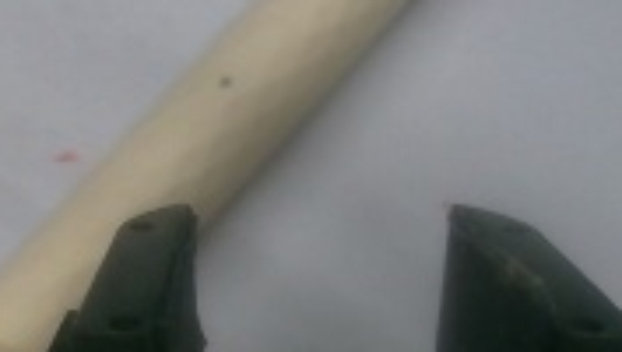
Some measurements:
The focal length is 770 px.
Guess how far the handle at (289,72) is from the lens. 146 millimetres
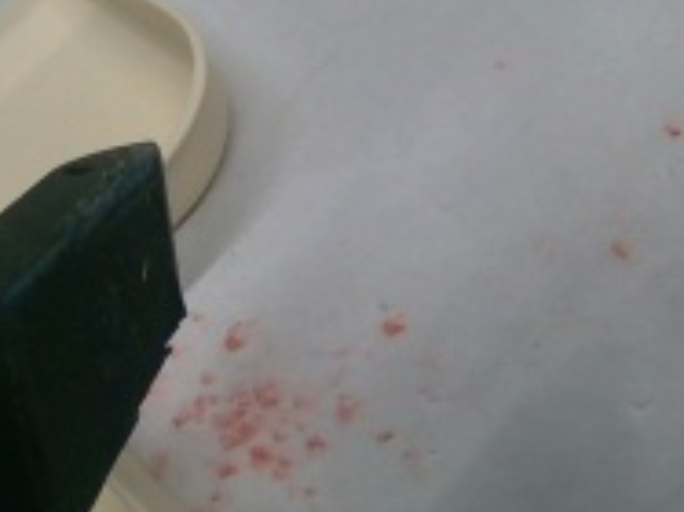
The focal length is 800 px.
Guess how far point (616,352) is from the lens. 138 millimetres
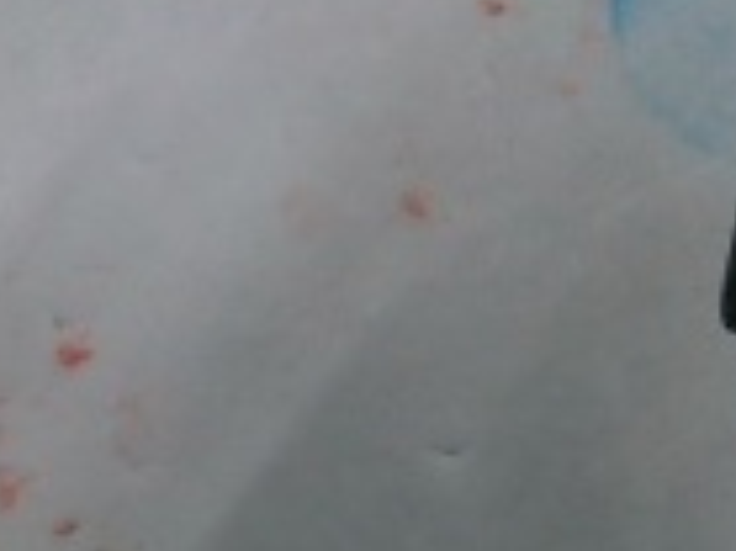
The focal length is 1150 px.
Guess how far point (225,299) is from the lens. 140 millimetres
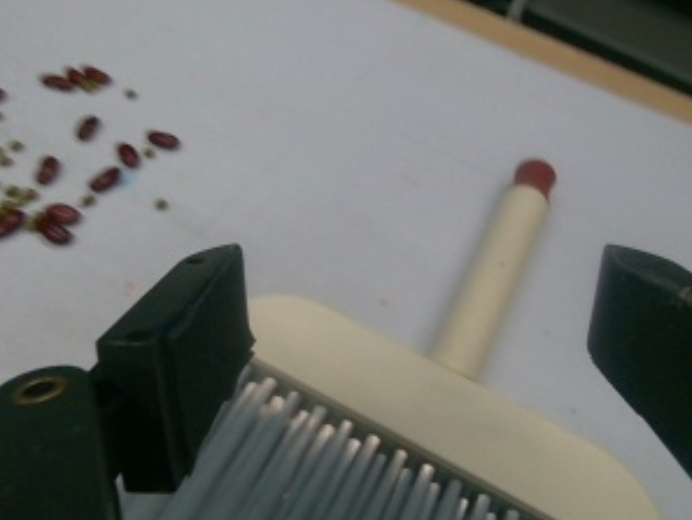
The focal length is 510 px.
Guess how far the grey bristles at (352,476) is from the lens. 153 millimetres
